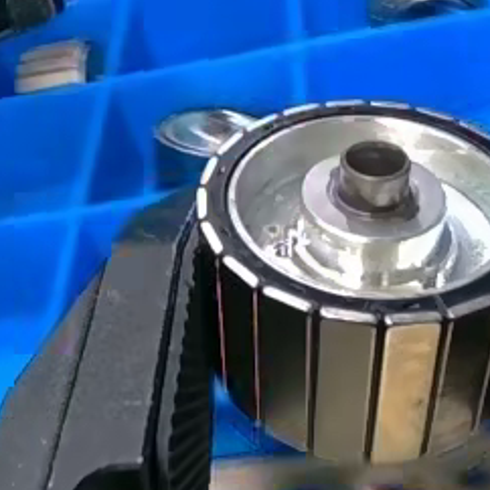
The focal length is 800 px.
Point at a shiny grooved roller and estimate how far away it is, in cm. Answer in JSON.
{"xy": [379, 237], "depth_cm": 7.5}
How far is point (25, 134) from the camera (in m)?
0.23
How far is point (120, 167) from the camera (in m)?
0.22
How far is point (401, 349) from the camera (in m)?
0.07
